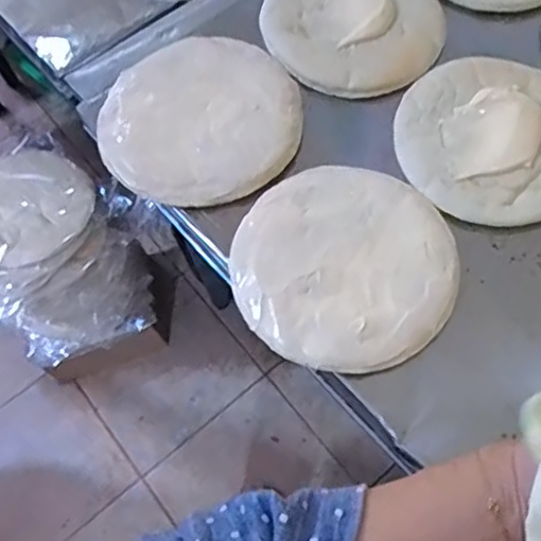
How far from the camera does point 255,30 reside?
0.731m

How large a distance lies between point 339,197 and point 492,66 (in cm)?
22.8

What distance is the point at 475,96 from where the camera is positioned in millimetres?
663

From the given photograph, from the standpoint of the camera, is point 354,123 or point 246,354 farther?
point 246,354

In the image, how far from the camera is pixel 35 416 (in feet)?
4.791

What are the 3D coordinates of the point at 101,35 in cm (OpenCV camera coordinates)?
(-22.0, -30.8, 88.0)

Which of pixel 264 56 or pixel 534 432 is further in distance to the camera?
pixel 264 56

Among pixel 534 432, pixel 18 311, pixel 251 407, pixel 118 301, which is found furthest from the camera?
pixel 251 407

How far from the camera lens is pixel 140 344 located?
1.467 m

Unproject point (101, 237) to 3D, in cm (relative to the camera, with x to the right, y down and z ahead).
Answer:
(-26.0, -5.4, 106.6)

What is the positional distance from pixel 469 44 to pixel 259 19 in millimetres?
237

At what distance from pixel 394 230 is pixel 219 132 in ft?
0.660

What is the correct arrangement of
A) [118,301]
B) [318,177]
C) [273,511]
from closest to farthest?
[273,511] < [318,177] < [118,301]

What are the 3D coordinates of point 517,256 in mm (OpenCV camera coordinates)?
(233, -13, 609)

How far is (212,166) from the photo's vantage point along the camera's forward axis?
652 millimetres

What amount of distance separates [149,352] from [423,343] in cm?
97.6

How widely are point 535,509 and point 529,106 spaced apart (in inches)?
17.99

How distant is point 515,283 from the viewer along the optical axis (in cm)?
59.9

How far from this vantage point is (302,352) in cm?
56.8

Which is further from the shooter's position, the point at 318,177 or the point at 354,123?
the point at 354,123

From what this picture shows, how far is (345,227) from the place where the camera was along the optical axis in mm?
613

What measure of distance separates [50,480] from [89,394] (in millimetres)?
179

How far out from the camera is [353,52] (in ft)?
2.295
